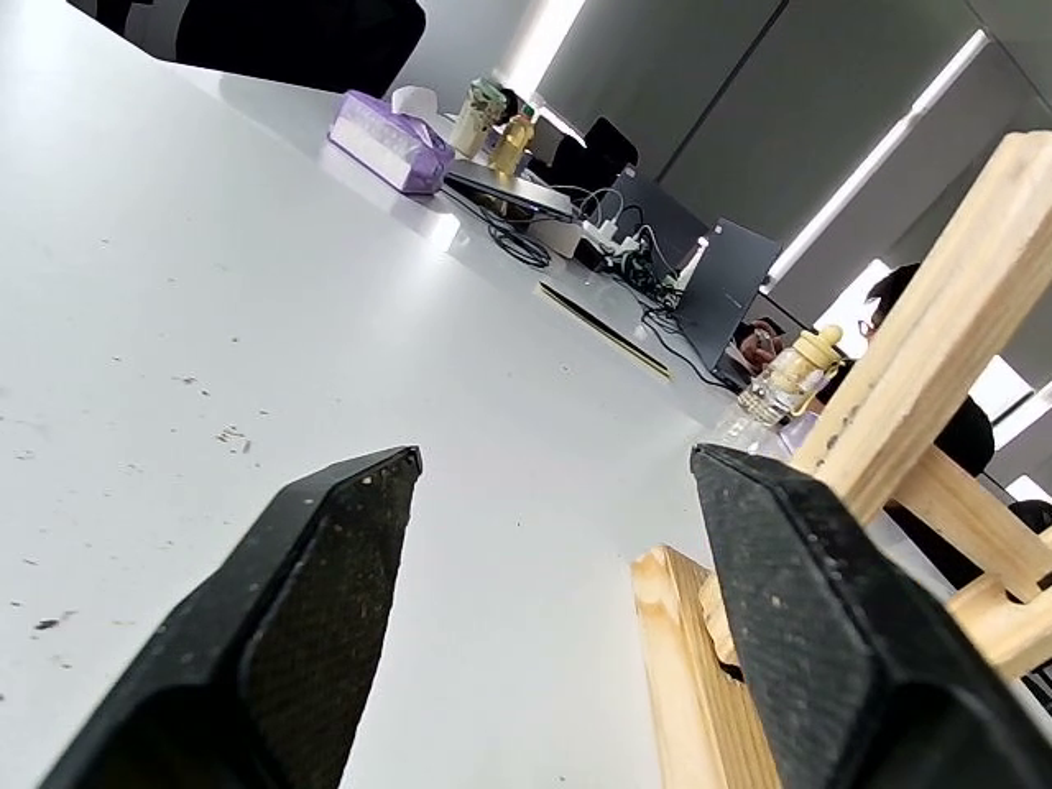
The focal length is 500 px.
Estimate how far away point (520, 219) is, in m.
0.862
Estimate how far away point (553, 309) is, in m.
0.586
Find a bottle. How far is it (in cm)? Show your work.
Pixel: (783, 390)
Edges: (778, 355), (816, 394)
Apparent size = sqrt((816 - 778)^2 + (394 - 355)^2) = 54 px
Physical size: about 8.7 cm
Depth = focal length * physical size / apparent size = 500 * 8.7 / 54 = 80.6 cm
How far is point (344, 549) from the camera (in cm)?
6.9
